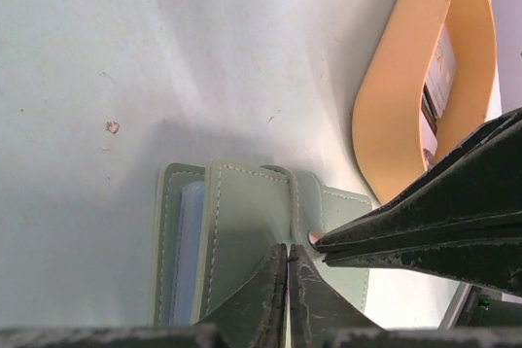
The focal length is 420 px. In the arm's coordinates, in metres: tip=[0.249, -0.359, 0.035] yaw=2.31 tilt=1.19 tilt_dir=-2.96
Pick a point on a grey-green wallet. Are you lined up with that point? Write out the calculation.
Grey-green wallet: pixel (270, 203)
Spot straight below the gripper: (287, 252)
Error right in the image ≈ -0.005 m
Error up in the image ≈ 0.017 m
Image right, in the arm's axes = (cos(yaw), sin(yaw)) = (cos(2.31), sin(2.31)) = (-0.674, 0.739)
Image up, in the arm's axes = (-sin(yaw), cos(yaw)) = (-0.739, -0.674)
Move = error right × image right + error up × image up = -0.005 × (-0.674, 0.739) + 0.017 × (-0.739, -0.674) = (-0.009, -0.015) m
Goal = tip + move = (0.249, -0.359) + (-0.009, -0.015) = (0.240, -0.374) m
Distance to move = √((-0.009)² + (-0.015)²) = 0.017 m
Lined up (within 0.02 m)? 0.017 < 0.02, so yes
